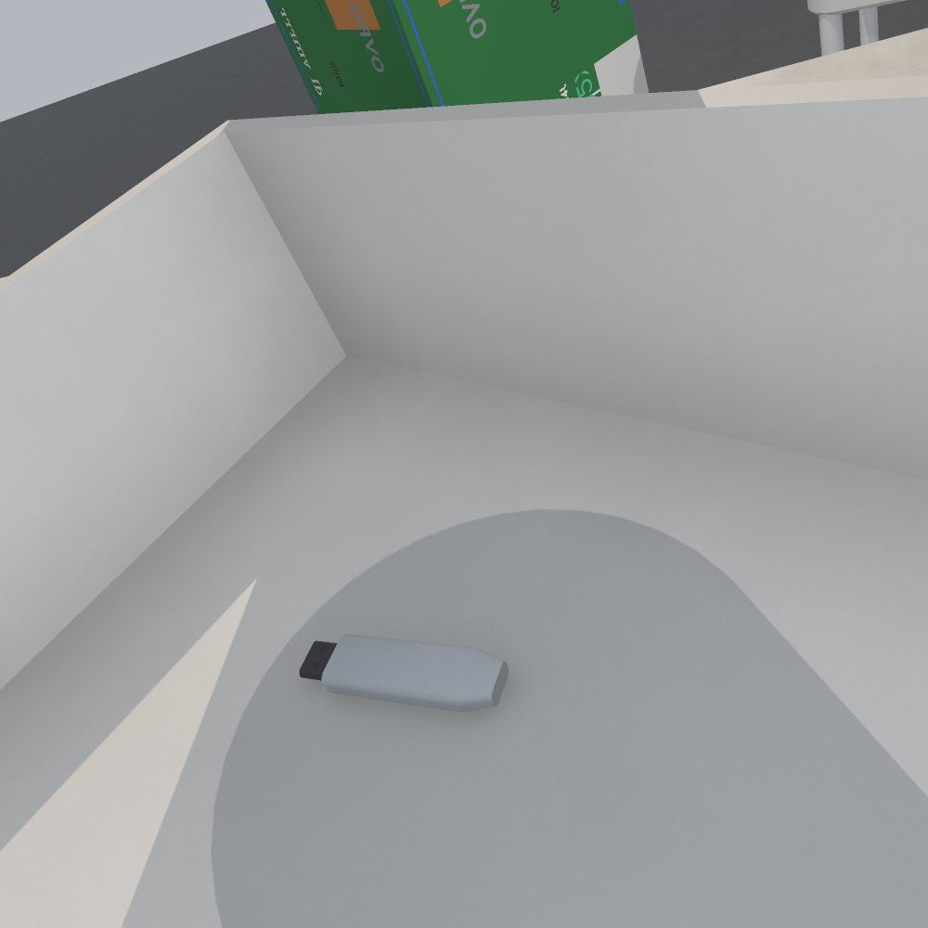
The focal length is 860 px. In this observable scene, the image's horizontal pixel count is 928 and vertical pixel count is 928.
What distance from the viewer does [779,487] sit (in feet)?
0.550

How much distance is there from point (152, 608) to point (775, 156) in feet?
0.542

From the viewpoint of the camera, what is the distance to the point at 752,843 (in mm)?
123

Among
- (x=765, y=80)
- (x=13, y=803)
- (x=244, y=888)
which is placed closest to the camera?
(x=244, y=888)

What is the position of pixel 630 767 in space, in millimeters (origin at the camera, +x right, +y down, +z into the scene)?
(26, 48, 137)

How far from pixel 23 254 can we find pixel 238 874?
343.7 cm

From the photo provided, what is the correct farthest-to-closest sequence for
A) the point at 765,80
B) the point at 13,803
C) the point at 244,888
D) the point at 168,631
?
the point at 765,80
the point at 168,631
the point at 13,803
the point at 244,888

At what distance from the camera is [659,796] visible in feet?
0.435

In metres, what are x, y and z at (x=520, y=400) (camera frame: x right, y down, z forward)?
(0.014, -0.016, 0.216)

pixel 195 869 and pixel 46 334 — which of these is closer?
pixel 195 869

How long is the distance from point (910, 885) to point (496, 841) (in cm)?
5.8

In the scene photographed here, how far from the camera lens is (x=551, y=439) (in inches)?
7.91

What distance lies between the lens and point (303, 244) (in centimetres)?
23.1

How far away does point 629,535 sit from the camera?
172 mm

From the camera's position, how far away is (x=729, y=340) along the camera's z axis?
16.2cm

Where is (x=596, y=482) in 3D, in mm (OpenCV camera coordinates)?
(28, 4, 186)

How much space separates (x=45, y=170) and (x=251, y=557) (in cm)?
437.9

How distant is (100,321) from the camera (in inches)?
8.02

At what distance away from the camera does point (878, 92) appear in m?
0.117

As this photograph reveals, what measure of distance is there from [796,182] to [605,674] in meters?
0.086

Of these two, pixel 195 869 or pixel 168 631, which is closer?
pixel 195 869

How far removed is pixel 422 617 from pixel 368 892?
0.053 m
